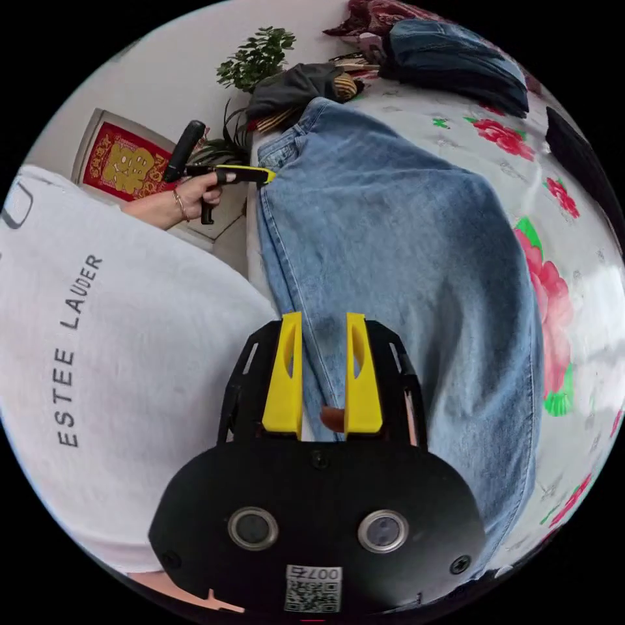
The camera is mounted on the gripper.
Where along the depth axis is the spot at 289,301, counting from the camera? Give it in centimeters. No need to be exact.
22 cm.
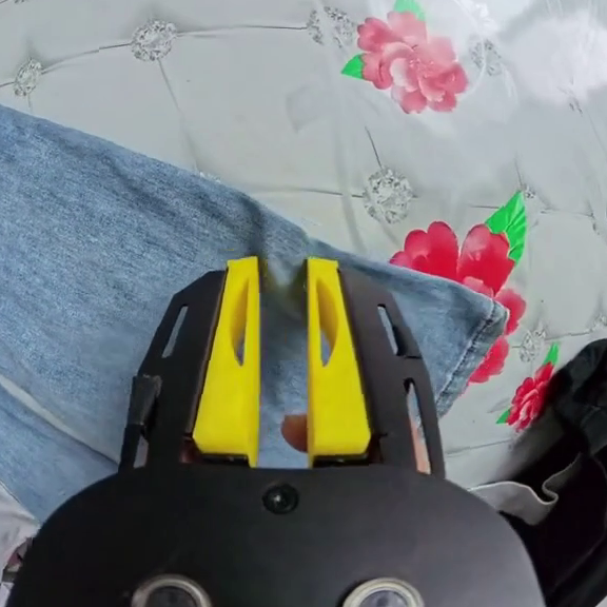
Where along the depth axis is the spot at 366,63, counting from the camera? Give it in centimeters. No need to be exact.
14 cm.
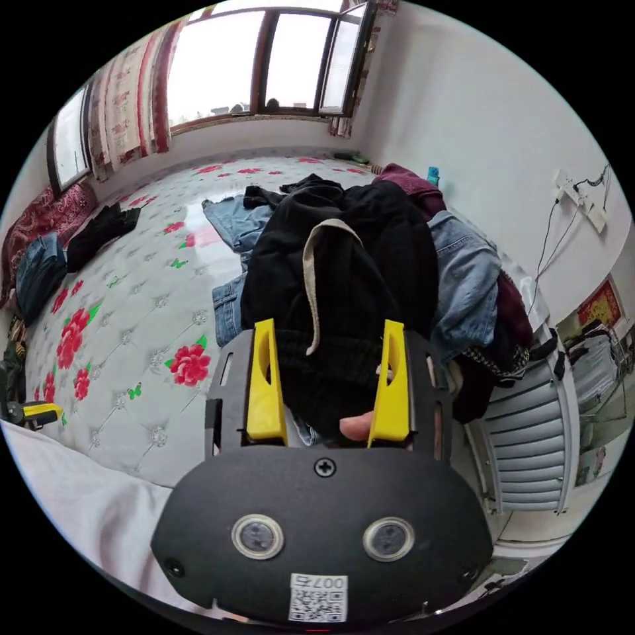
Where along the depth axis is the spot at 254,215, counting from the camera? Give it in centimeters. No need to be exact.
47 cm.
